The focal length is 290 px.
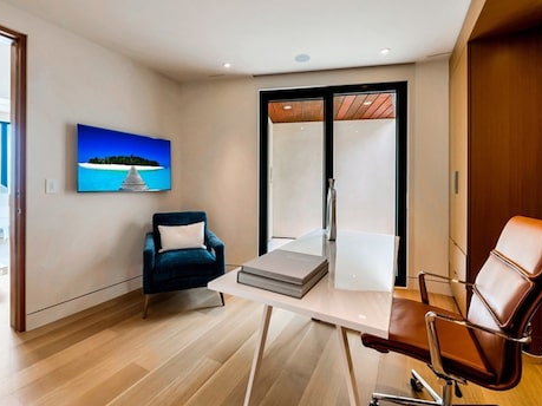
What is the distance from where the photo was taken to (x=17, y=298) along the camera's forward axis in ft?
7.20

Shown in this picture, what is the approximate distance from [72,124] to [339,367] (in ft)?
9.45

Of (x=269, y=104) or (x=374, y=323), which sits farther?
(x=269, y=104)

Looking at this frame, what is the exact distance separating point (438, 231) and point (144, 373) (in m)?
3.03

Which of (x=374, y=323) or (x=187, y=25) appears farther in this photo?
(x=187, y=25)

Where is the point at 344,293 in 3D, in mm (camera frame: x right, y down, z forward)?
(287, 356, 1204)

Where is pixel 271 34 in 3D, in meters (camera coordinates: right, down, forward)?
(-0.01, -1.49, 2.48)

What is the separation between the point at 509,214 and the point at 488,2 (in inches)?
56.1

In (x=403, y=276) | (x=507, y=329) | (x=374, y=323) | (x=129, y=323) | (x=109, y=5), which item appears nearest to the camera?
(x=374, y=323)

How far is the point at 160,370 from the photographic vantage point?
6.17 ft

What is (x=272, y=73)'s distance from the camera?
3469 millimetres

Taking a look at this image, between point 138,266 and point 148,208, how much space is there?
26.0 inches

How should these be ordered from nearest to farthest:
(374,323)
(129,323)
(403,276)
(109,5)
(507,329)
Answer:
(374,323) < (507,329) < (109,5) < (129,323) < (403,276)

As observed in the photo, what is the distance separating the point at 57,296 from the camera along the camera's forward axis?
95.3 inches

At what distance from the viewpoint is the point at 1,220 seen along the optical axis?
5197mm

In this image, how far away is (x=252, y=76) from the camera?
11.6 ft

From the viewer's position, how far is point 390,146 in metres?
3.45

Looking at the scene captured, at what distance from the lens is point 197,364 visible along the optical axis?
1964 mm

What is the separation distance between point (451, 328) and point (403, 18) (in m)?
2.21

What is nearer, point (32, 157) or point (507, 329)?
point (507, 329)

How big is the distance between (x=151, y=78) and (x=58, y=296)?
2.46 m

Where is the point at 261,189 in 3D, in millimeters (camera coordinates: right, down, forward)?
(-133, -184, 3659)

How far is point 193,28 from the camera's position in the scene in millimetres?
2328
